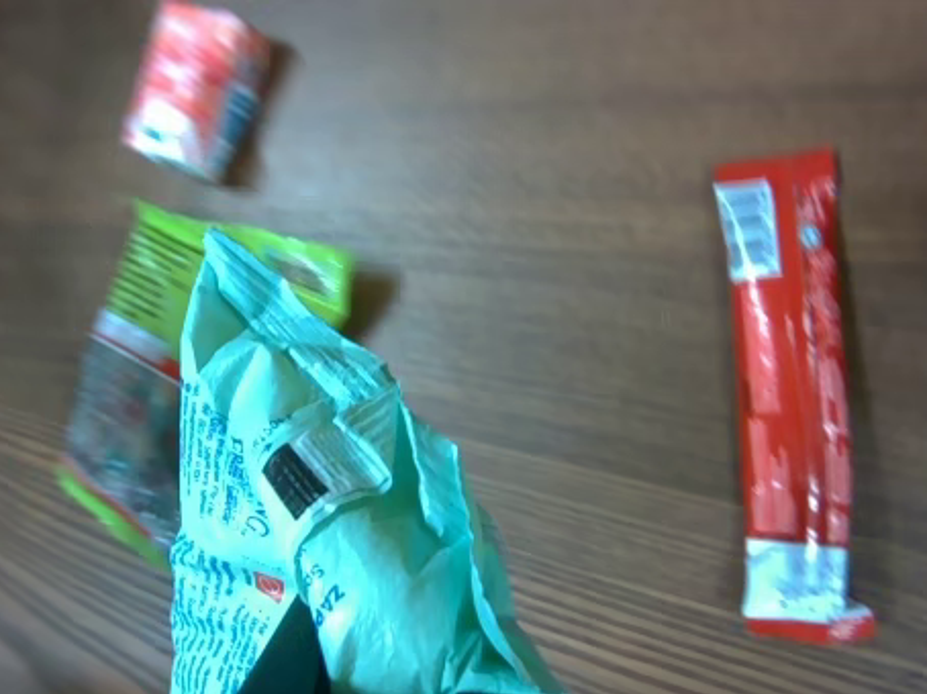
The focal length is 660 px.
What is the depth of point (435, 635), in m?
0.071
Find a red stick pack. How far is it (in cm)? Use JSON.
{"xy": [774, 192], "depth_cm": 21.4}
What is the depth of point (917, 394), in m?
0.195
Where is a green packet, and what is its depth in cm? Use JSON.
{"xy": [117, 470], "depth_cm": 31.8}
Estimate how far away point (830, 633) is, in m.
0.199
